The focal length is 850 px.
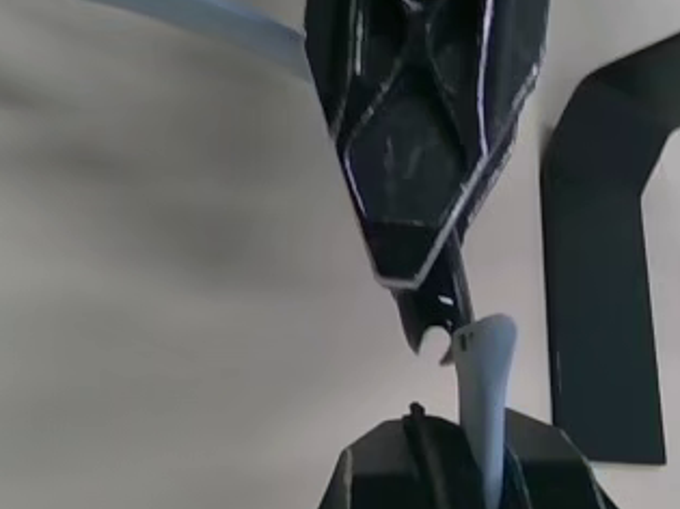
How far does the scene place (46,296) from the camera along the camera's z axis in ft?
0.505

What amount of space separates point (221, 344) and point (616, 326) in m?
0.147

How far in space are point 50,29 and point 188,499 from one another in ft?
0.310

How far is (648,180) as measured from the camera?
29.7 cm

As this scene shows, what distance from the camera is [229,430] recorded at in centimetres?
17.0

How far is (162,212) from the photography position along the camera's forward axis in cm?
17.4

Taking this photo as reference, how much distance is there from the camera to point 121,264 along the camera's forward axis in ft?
0.543

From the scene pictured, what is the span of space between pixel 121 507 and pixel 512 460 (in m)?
0.098

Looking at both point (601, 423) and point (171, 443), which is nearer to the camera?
point (171, 443)

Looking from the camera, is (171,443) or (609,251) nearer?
(171,443)

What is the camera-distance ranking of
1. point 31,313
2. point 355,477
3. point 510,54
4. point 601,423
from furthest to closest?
point 601,423 > point 31,313 > point 510,54 > point 355,477

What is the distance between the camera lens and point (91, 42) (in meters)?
0.175

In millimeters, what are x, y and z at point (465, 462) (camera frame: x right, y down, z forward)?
(11, 18, 74)

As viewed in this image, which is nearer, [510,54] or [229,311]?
[510,54]

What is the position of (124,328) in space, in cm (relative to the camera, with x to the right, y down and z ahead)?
(-4.1, 1.4, 16.2)

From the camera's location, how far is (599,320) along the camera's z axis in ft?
0.867

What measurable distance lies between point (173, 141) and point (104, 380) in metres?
0.053

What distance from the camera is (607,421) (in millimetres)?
255

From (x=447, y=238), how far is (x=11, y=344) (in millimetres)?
86

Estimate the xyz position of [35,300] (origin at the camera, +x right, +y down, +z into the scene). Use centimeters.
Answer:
(-5.4, 0.8, 15.2)

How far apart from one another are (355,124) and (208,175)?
91 millimetres

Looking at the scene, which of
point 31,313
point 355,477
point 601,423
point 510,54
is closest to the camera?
point 355,477

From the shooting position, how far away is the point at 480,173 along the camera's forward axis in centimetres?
9.6
